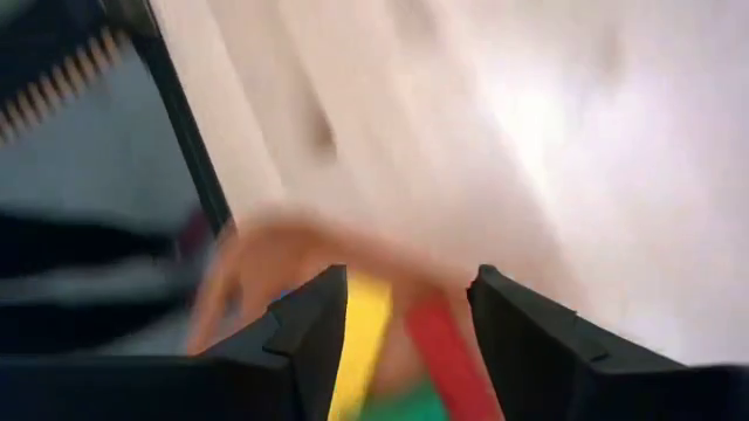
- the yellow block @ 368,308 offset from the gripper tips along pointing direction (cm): 9.1
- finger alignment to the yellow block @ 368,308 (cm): left by 1.6, down by 7.3
